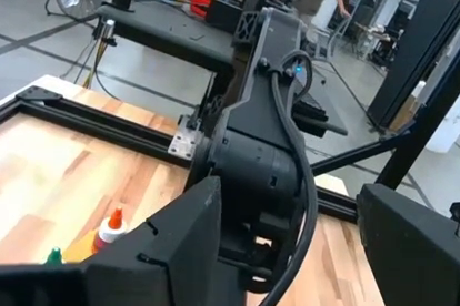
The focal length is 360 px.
Which image direction, left or right, takes a centred tool away from the orange cap at column 116, row 218?
1: left
2: right
Answer:
2
Where would you grab the green cap at column 53, row 254, its right or left side, to pull it out toward the nearest side edge of the image?
1: left
2: right
Answer:
1
Which half of the picture (right or left) would you mask so that the green cap at column 53, row 254 stays visible?
1: left
2: right
Answer:
2
If I rotate the picture 90 degrees clockwise, is the gripper above or below the orange cap at column 116, row 218?
1: below
2: above
Answer:
1
